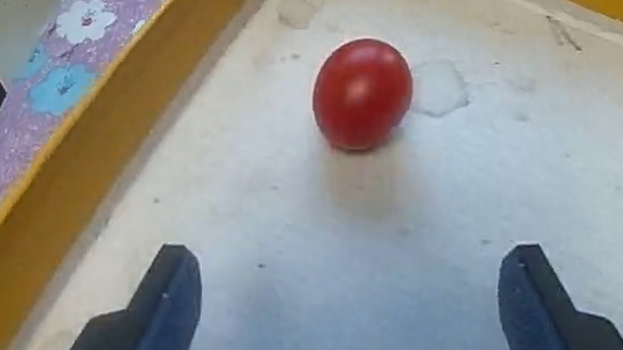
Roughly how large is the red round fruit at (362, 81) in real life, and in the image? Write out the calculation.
Real size ≈ 3.2 cm
Edge pixels: (362, 39), (362, 150)
Apparent size = 150 - 39 = 111 px
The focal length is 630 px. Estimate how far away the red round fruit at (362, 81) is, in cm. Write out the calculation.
Distance from the camera = focal length * real size / apparent size = 630 * 3.2 / 111 = 18.2 cm
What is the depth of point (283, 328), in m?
0.157
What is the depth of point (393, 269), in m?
0.170
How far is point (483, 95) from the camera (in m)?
0.208
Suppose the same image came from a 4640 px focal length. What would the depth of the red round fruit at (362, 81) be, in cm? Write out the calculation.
Distance from the camera = focal length * real size / apparent size = 4640 * 3.2 / 111 = 133.8 cm
